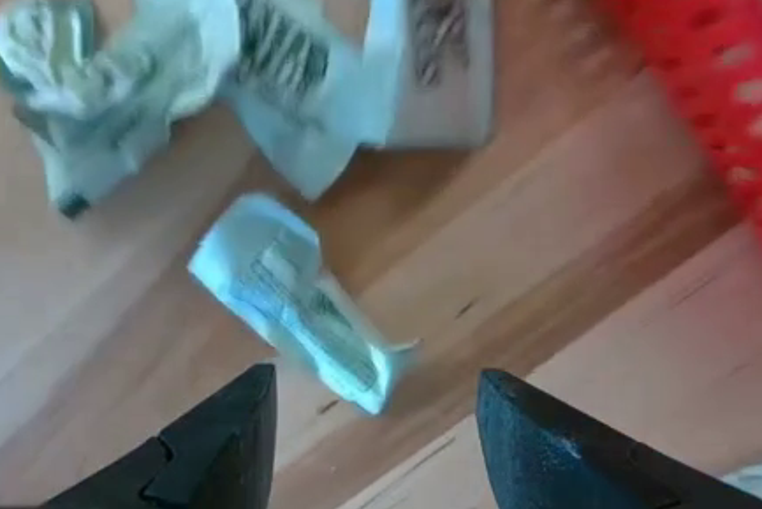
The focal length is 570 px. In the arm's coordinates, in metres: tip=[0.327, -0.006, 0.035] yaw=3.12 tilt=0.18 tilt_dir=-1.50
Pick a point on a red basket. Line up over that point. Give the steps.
Red basket: at (703, 23)
Spot straight below the gripper: (377, 353)
Error right in the picture ~ 0.053 m
Error up in the picture ~ 0.067 m
Picture right, in the arm's axes = (cos(yaw), sin(yaw)) = (cos(3.12), sin(3.12)) = (-1.000, 0.022)
Picture up, in the arm's axes = (-sin(yaw), cos(yaw)) = (-0.022, -1.000)
Move = error right * picture right + error up * picture up = 0.053 * (-1.000, 0.022) + 0.067 * (-0.022, -1.000) = (-0.054, -0.066) m
Target = tip + move = (0.327, -0.006) + (-0.054, -0.066) = (0.273, -0.072) m
Distance to move = sqrt((-0.054)**2 + (-0.066)**2) = 0.085 m
Lined up already (within 0.02 m)? 0.085 >= 0.02, so no
